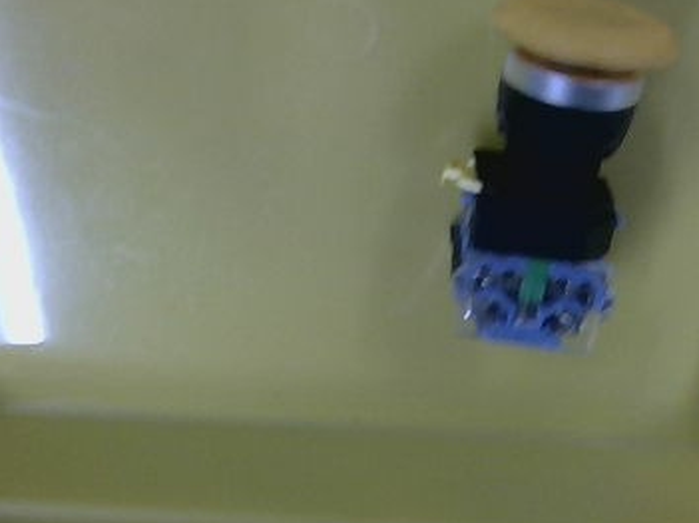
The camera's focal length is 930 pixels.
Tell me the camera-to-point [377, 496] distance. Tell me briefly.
24.5 cm.
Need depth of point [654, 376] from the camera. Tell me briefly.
Estimated at 24.4 cm.
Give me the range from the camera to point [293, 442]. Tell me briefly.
25.6 cm.
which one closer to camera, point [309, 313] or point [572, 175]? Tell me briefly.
The nearer one is point [572, 175].
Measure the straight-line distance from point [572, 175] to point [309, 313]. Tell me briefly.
It comes to 8.3 cm.
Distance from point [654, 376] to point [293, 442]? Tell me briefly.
It comes to 9.9 cm.
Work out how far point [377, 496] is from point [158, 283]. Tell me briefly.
roughly 8.0 cm
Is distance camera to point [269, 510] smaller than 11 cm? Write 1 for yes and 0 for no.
0
